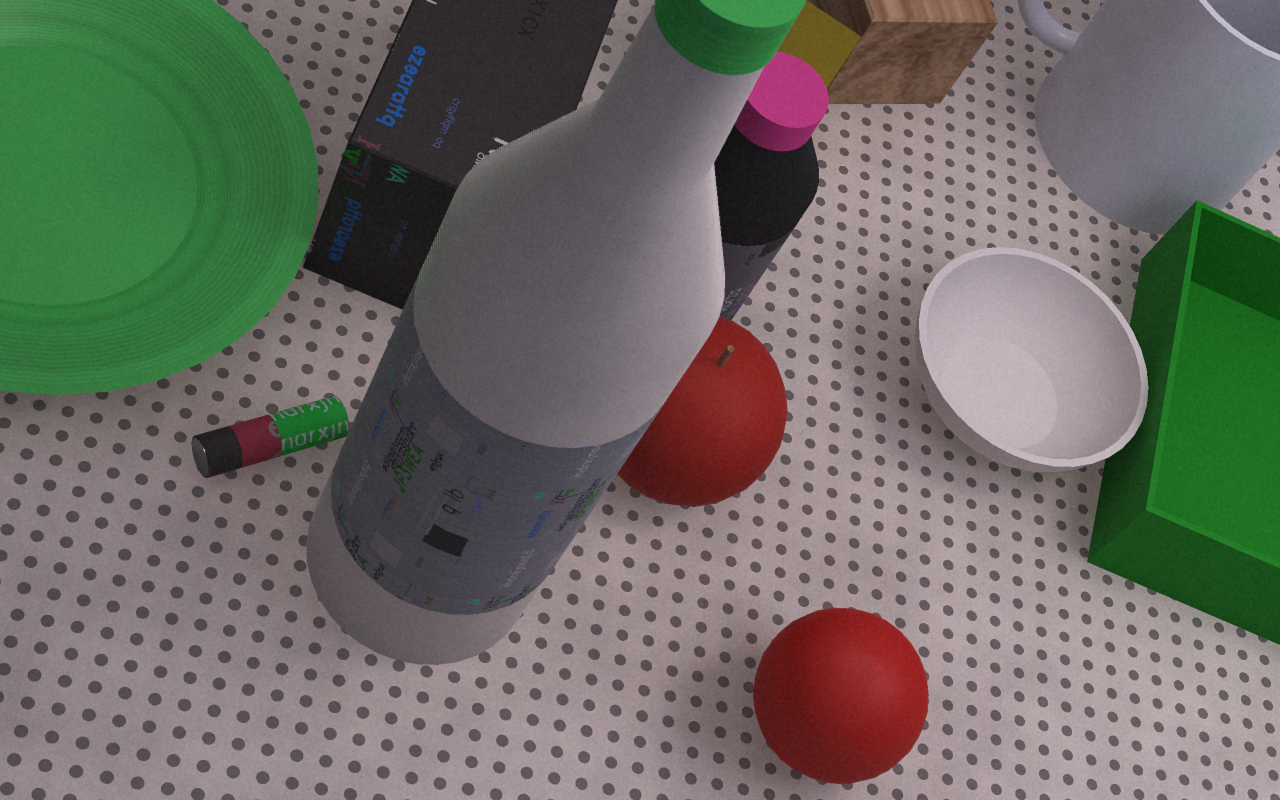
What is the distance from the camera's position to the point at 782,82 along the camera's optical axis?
71.7 cm

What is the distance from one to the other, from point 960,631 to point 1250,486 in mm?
149

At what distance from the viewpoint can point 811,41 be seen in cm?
83.9

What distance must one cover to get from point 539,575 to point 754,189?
0.483 feet

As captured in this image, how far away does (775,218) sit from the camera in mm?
736

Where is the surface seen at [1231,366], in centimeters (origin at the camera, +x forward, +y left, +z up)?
(88.7, -23.5, 1.3)

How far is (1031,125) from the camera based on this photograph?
92.1cm

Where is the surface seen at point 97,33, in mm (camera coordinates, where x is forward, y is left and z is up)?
(785, 191, 129)

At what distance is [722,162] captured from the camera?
2.380ft

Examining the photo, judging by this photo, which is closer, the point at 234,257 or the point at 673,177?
the point at 673,177

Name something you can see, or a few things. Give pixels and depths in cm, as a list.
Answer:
- ball (841, 695): 69.8 cm
- box (445, 124): 72.7 cm

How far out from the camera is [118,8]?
78.9cm

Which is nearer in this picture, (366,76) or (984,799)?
(984,799)

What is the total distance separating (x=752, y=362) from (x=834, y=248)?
0.128 metres

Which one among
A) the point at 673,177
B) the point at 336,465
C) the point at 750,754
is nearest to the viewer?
the point at 673,177

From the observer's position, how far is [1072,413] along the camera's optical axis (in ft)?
2.766

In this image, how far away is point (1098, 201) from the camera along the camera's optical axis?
2.968 feet

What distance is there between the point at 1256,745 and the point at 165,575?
0.391 m
